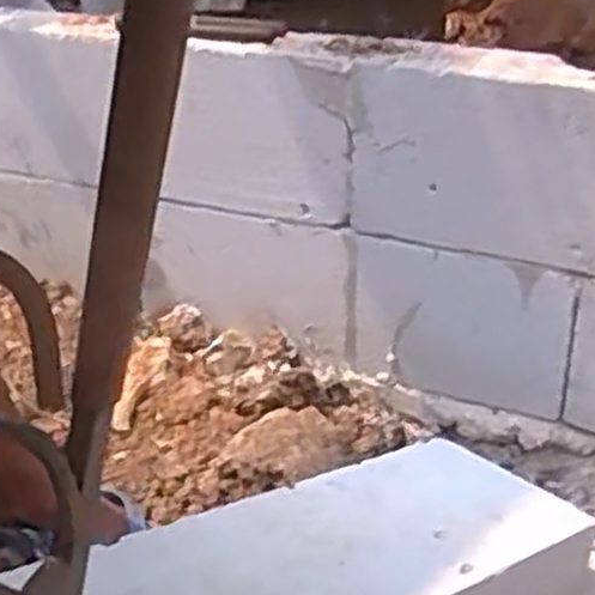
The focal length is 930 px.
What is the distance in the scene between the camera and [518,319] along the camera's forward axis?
106.1 centimetres

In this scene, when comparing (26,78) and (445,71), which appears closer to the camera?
(445,71)

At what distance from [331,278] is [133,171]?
2.513ft

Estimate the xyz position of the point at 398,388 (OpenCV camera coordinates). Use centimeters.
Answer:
(12.8, 11.6, 117.8)

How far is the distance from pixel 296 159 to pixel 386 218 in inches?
5.03

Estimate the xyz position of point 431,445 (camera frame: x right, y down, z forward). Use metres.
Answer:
(0.143, 0.159, 0.984)

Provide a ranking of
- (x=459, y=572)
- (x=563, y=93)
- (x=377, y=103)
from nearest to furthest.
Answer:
(x=459, y=572) → (x=563, y=93) → (x=377, y=103)

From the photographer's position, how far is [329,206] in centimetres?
111.2

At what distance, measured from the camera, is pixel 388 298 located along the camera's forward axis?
3.696 feet

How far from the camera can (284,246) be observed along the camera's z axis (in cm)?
116.2

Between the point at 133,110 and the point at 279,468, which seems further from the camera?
the point at 279,468

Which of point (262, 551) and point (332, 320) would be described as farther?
point (332, 320)

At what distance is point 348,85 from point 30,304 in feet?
2.226

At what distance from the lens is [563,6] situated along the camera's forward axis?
1708mm

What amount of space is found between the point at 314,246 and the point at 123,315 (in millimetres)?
729

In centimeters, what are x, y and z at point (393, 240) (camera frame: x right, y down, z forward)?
(11.2, -6.5, 108.9)

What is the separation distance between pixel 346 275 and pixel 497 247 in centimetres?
20.0

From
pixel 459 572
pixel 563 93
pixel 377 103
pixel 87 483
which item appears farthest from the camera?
pixel 377 103

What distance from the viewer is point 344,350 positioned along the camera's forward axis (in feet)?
3.907

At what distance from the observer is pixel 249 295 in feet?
3.996

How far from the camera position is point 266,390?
1117 millimetres

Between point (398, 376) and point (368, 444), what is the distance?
0.103 metres

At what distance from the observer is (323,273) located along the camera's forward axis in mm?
1153
